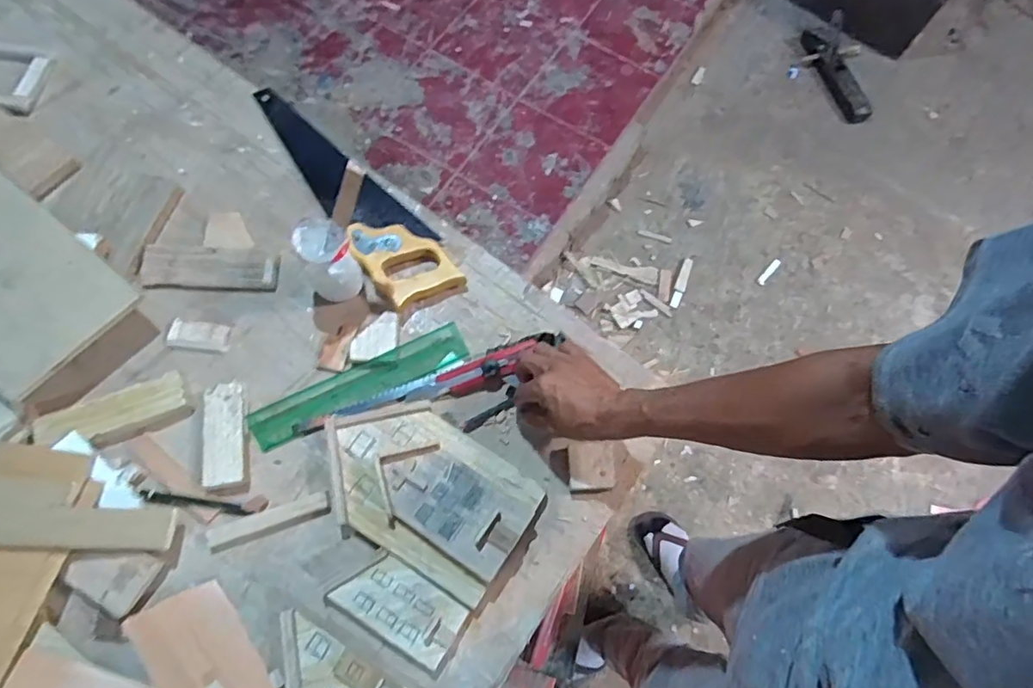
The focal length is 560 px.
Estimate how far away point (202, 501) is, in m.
0.584
